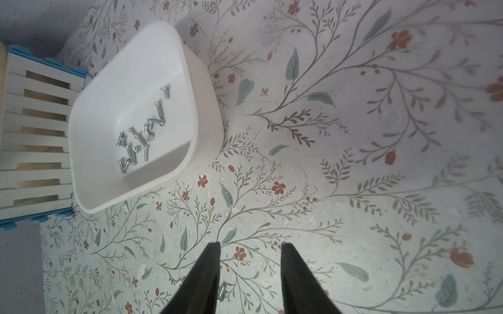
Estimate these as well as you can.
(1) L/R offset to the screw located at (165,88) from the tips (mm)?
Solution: Estimate: 129 mm left.
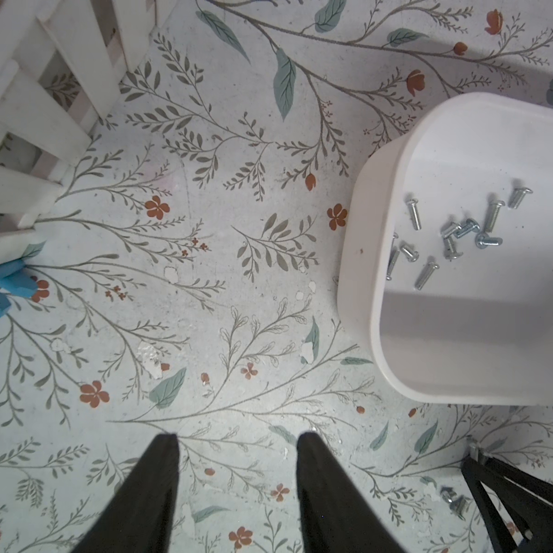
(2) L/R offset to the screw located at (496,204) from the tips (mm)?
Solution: Estimate: 193 mm right.
